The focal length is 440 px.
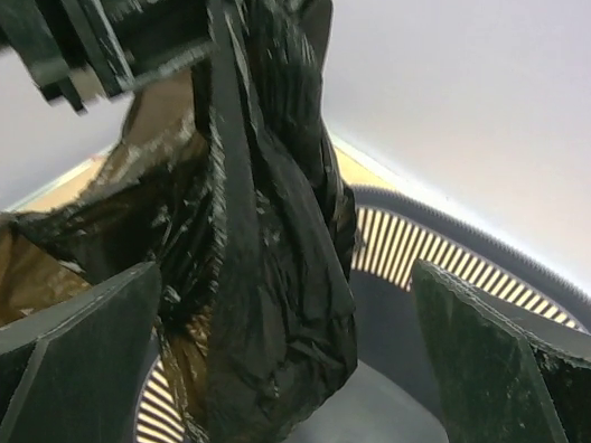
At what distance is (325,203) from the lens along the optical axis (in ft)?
0.700

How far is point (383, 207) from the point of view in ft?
1.056

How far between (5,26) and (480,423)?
151 mm

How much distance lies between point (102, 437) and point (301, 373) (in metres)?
0.132

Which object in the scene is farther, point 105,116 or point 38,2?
point 105,116

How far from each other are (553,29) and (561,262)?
0.997ft

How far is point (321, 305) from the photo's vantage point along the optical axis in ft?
0.701

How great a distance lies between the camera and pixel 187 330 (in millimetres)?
224

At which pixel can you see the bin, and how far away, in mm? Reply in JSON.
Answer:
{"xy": [503, 269], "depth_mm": 288}

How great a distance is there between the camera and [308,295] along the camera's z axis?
0.207 metres

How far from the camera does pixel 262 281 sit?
0.183 m

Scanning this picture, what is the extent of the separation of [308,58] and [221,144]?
0.172 feet

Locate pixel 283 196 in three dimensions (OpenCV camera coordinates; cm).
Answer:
(-0.5, -1.0, 17.9)

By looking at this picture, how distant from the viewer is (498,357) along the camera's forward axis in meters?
0.088

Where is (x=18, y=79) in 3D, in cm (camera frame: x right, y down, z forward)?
(-40.7, -20.8, 63.1)

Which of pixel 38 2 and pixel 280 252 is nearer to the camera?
pixel 38 2

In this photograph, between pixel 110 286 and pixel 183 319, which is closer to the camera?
pixel 110 286

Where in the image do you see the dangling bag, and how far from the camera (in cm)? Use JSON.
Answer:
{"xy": [279, 312], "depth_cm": 19.9}

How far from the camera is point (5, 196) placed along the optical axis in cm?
72.1
